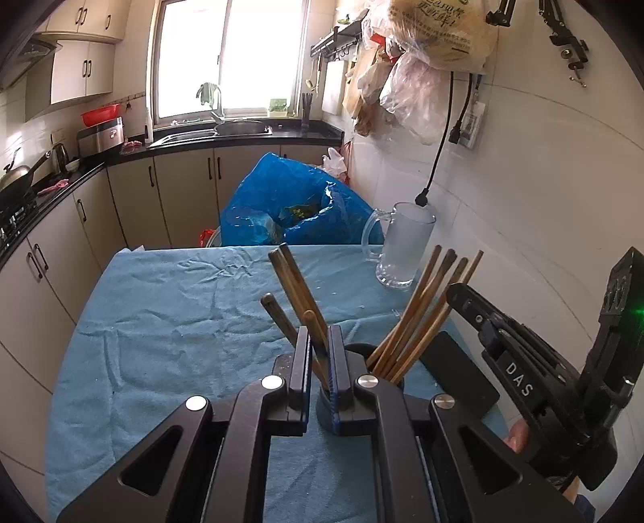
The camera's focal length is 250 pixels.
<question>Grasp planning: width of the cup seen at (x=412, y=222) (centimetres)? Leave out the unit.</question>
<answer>12</answer>
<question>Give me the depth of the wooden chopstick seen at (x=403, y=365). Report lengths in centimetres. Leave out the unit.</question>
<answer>21</answer>
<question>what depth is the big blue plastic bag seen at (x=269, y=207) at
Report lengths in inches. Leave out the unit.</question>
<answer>28</answer>
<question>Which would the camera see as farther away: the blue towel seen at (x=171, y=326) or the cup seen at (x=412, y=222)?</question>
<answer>cup</answer>
